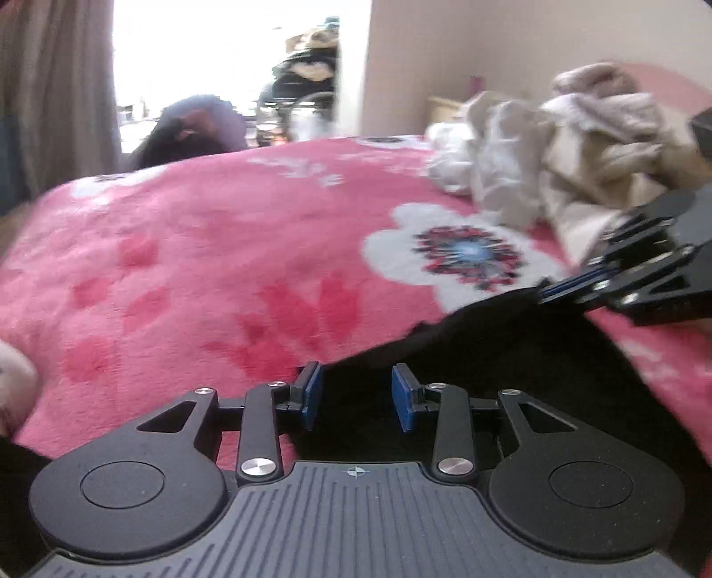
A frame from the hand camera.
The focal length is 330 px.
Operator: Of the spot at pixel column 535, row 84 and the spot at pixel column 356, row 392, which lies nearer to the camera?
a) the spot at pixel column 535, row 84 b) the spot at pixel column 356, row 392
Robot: b)
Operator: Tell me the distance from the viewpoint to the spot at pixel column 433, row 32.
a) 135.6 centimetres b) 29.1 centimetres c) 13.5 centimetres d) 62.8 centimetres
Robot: a)
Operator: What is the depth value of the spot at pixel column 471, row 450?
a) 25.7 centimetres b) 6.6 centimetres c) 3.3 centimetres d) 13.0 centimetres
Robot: b)
